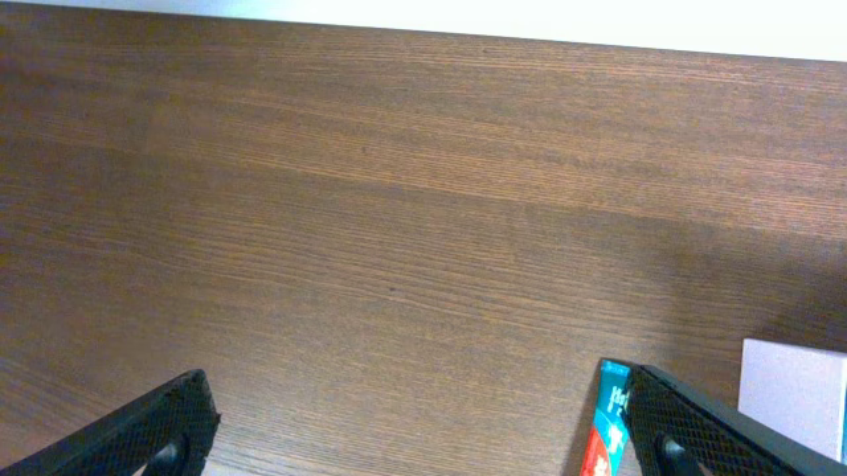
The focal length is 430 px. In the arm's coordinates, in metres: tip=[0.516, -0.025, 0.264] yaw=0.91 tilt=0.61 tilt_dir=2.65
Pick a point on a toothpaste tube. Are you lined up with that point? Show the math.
Toothpaste tube: pixel (610, 435)
Where the gripper would land if it went straight down: (461, 325)
Offset right in the image ≈ 0.113 m
Offset up in the image ≈ -0.080 m
Image right, in the arm's axes = (cos(yaw), sin(yaw)) = (cos(0.91), sin(0.91)) = (0.614, 0.790)
Image up, in the arm's axes = (-sin(yaw), cos(yaw)) = (-0.790, 0.614)
Move = offset right · image right + offset up · image up = 0.113 · (0.614, 0.790) + (-0.080) · (-0.790, 0.614) = (0.133, 0.040) m
Target = tip + move = (0.516, -0.025) + (0.133, 0.040) = (0.649, 0.015) m
Distance to move = √(0.133² + 0.040²) = 0.139 m
Lined up (within 0.02 m)? 0.139 ≥ 0.02, so no
